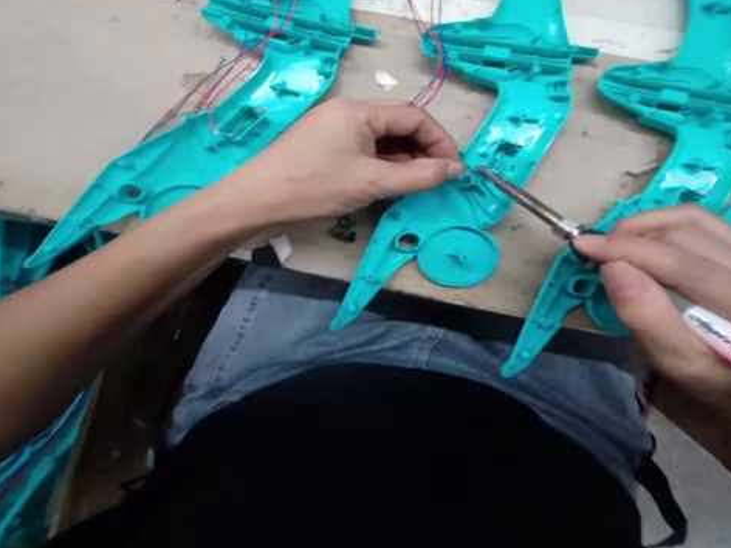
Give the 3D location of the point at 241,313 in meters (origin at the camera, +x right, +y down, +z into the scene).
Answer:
(-0.097, 0.035, 0.431)

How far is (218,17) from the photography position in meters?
0.257

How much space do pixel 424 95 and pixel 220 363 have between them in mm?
315

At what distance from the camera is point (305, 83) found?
0.878 ft

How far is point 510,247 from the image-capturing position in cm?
28.1

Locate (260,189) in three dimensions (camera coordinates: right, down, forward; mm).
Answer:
(-45, -48, 211)

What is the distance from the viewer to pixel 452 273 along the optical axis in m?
0.283

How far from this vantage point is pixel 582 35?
0.830 ft

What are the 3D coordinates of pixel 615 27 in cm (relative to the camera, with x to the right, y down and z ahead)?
(15.1, -19.2, 25.1)

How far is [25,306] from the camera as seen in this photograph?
22.6 centimetres

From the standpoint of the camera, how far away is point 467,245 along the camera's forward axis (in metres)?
0.280

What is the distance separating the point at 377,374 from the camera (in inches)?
44.40

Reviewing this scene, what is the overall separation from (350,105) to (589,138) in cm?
14.8

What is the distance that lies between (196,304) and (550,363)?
0.342 meters

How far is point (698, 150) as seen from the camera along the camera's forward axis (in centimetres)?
25.4
